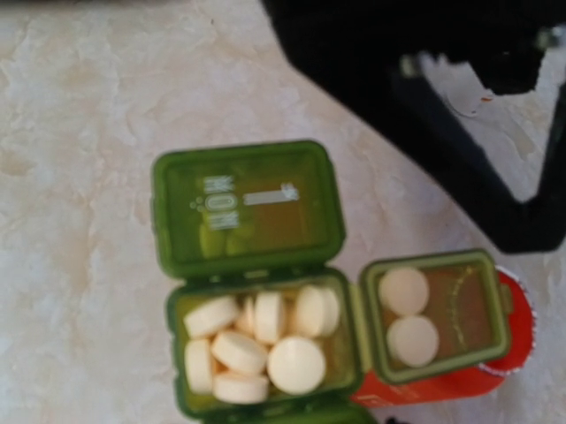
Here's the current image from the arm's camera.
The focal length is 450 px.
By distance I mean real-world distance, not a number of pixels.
Between the point at [260, 51] and the point at [36, 34], the distance is 6.1 inches.
The range from the camera to the point at [260, 51] is 12.3 inches.
Seen from the camera, the point at [239, 267] lies at a depth of 3.6 inches.
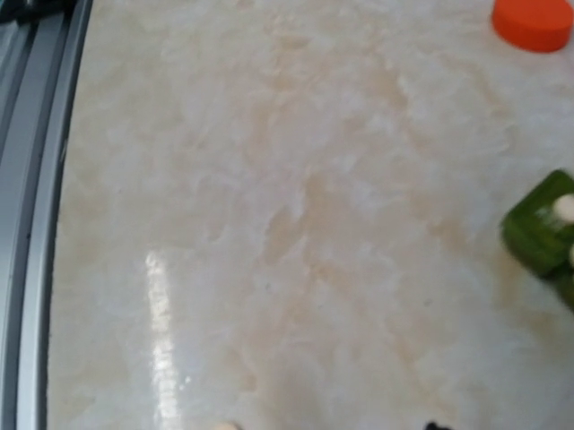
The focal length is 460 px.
Between the point at [207, 80] and the point at [113, 107], the distance is 2.3 inches.
The range from the camera to the point at [385, 336] is 6.7 inches.
Seen from the camera, the point at [52, 225] lies at a depth of 8.5 inches.
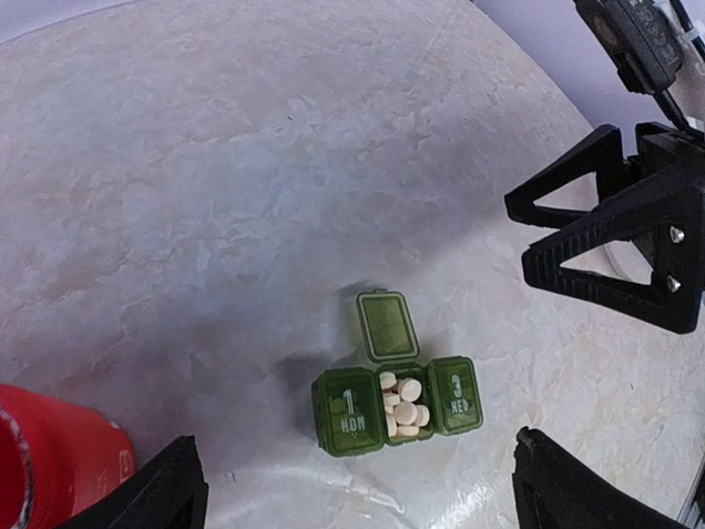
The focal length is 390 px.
Between the point at [155, 191] and the point at [124, 230], the distance is 1.2 inches.
The range from the camera to the point at [163, 494] is 2.9 inches.
Seen from the camera, the point at [124, 230] lies at a depth of 7.8 inches.
